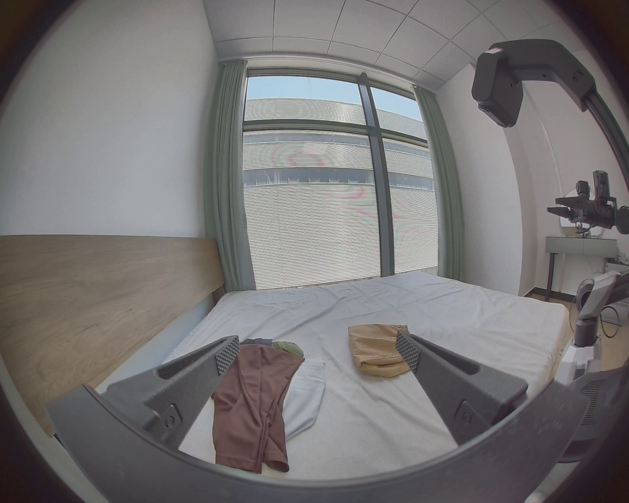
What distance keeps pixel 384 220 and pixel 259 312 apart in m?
1.459

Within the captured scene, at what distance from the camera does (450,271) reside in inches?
66.89

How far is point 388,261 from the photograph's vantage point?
168.0 cm

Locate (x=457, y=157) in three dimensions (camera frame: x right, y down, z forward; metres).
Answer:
(1.881, -1.259, 1.639)

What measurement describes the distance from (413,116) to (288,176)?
2037 mm

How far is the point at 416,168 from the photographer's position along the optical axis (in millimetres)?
1770

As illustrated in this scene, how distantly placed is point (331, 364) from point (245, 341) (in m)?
0.324

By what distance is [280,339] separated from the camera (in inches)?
26.26

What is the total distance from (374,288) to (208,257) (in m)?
1.290

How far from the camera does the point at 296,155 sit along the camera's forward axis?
5.103 feet

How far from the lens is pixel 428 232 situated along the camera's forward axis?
179.3cm

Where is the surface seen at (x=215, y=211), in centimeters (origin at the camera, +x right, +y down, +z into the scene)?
(-82.0, -34.2, 126.1)

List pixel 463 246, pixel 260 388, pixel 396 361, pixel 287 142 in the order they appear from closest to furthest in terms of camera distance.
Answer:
1. pixel 260 388
2. pixel 396 361
3. pixel 287 142
4. pixel 463 246

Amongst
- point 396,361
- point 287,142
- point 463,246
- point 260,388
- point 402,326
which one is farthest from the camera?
point 463,246

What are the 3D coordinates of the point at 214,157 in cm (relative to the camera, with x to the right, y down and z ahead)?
(-85.5, -81.1, 120.8)

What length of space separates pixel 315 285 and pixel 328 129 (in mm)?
1658

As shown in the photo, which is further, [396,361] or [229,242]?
[229,242]

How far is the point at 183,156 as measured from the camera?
0.868 m

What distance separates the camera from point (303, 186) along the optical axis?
1.582 m

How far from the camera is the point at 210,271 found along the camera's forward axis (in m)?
1.115

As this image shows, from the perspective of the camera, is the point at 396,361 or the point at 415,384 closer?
the point at 415,384

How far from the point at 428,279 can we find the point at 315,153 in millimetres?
1641

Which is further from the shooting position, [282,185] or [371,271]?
[371,271]
